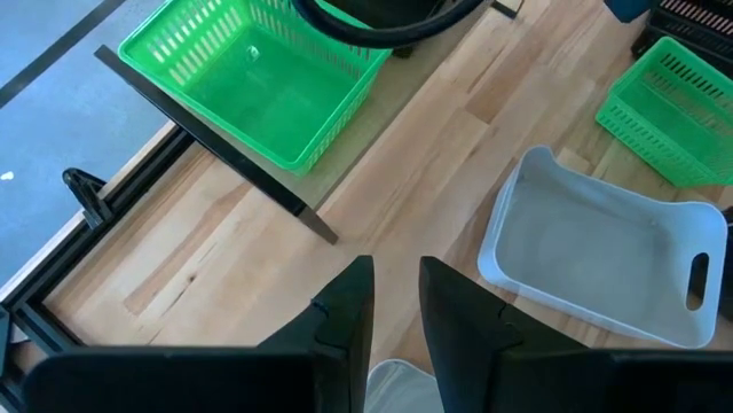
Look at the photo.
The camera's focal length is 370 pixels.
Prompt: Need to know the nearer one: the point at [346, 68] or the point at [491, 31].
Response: point at [346, 68]

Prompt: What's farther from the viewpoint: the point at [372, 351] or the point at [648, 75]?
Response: point at [648, 75]

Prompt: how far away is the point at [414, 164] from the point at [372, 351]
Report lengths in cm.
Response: 21.7

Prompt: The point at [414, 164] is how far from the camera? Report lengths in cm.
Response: 44.6

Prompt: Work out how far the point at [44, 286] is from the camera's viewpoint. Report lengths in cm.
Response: 39.9

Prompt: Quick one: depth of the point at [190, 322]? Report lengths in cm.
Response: 39.6

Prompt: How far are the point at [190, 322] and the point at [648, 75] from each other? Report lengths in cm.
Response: 62.4

